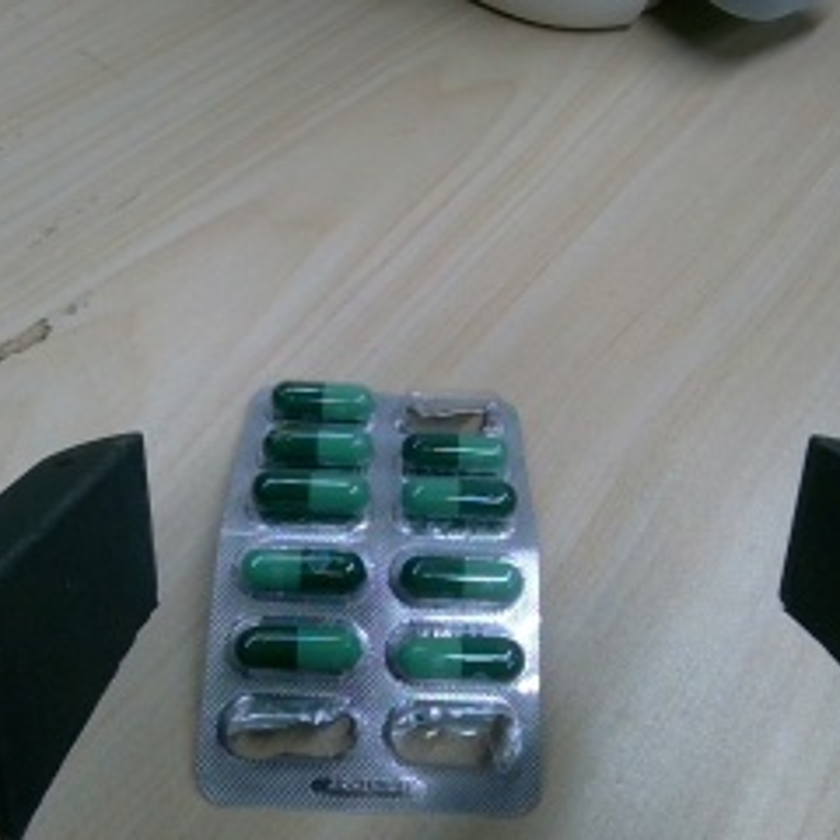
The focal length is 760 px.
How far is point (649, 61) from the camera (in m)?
0.24
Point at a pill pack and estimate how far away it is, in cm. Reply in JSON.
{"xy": [372, 638], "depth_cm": 13.1}
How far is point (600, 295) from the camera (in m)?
0.19
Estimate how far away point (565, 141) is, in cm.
21.5
